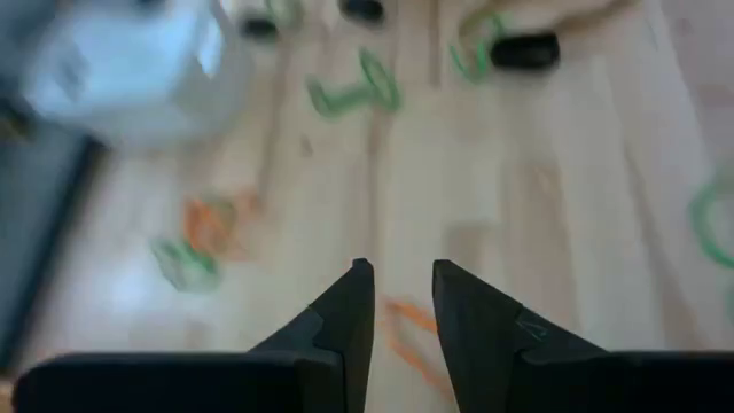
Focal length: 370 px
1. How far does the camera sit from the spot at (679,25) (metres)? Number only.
0.287
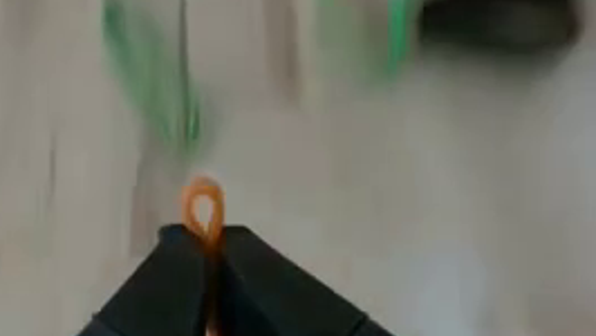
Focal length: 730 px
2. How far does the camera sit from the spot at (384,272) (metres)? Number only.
0.255
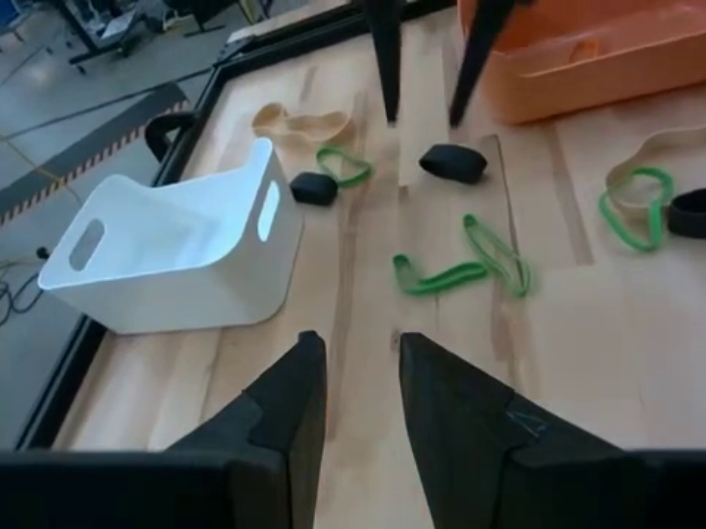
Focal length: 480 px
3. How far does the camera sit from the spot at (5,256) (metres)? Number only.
2.398
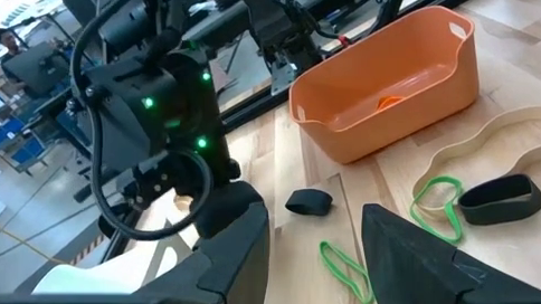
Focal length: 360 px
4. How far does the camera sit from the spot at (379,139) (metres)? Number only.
0.387
